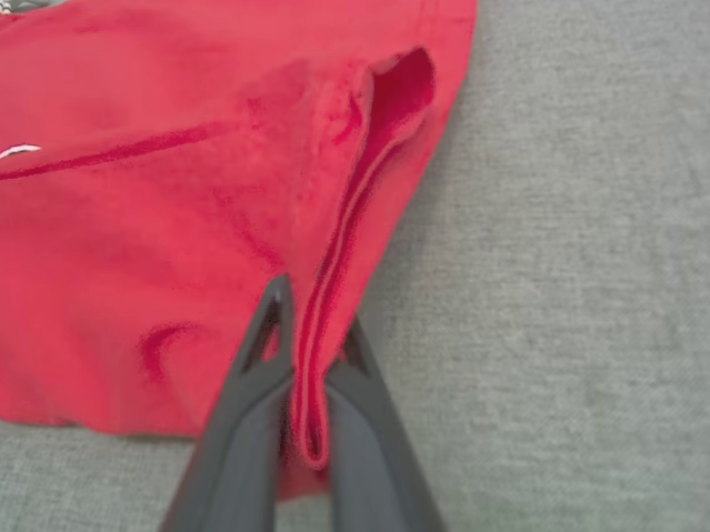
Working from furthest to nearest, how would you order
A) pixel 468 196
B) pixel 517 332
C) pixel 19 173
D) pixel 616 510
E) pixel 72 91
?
pixel 72 91 > pixel 19 173 > pixel 468 196 > pixel 517 332 > pixel 616 510

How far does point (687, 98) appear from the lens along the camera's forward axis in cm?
15.4

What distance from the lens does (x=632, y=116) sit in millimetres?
153

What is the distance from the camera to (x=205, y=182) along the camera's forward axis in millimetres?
157

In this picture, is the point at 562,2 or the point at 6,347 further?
the point at 562,2

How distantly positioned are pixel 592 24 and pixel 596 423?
0.137 metres

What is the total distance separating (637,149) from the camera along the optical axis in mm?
146

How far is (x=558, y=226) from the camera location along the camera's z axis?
135 mm

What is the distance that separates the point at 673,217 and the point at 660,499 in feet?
0.213

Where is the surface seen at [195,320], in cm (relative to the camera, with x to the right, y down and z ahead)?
(-3.9, 1.3, 12.8)

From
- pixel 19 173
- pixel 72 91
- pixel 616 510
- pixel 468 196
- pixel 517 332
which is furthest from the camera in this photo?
pixel 72 91

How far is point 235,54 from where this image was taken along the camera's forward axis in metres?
0.216

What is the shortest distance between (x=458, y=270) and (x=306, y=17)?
0.151m

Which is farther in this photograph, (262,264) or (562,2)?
(562,2)

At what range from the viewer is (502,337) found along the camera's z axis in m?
0.121

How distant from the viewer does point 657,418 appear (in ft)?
0.350

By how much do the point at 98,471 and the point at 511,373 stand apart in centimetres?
9.5

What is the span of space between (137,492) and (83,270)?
6.8cm

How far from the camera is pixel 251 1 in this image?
0.249m

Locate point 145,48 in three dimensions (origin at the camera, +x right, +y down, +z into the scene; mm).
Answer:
(-96, -100, 237)

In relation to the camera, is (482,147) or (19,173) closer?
(482,147)

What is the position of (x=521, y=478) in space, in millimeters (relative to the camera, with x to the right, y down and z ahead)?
(31, 40, 105)

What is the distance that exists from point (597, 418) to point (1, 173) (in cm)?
19.6
